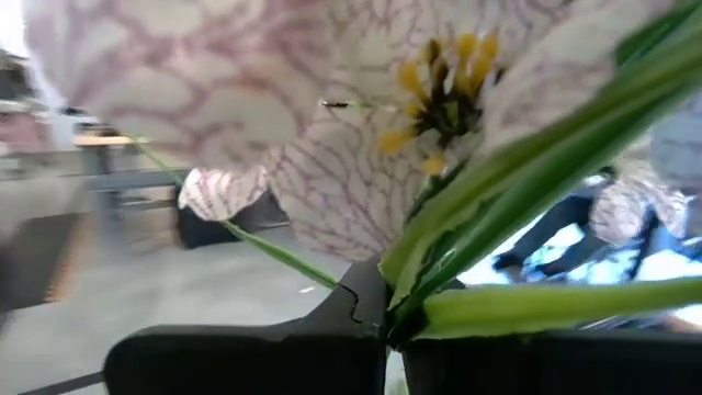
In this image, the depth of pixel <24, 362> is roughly 1645 mm.
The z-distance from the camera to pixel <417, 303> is 71 mm.
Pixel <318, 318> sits 62 mm from the camera.
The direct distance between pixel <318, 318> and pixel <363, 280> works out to 20 mm.
